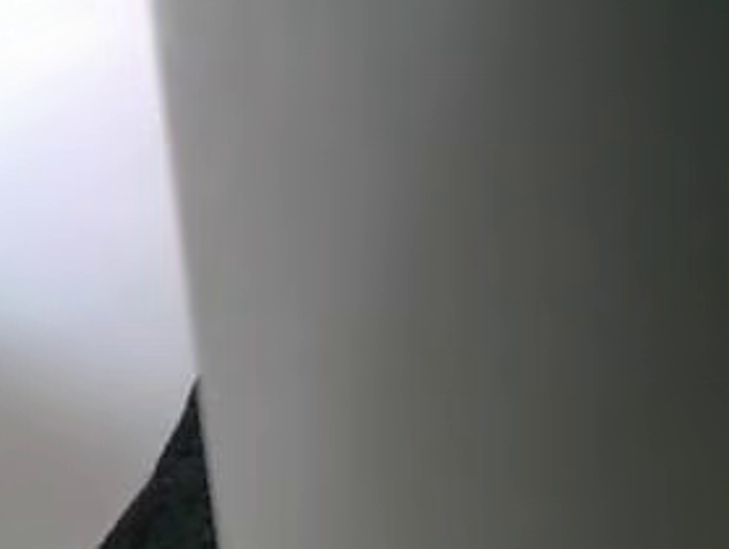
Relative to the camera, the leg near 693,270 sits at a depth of 4.6 cm.
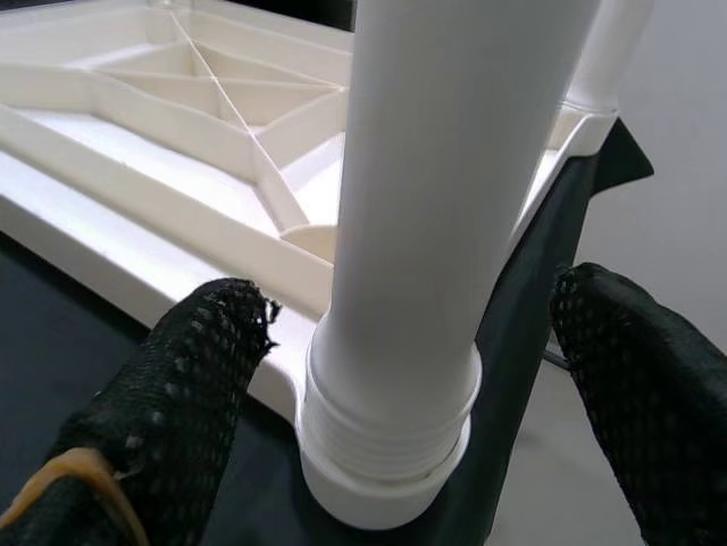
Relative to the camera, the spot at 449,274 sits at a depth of 8.5 cm.
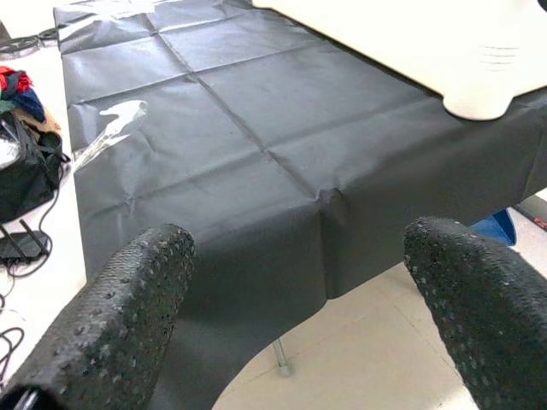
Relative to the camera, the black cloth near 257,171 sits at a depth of 30.0 cm.
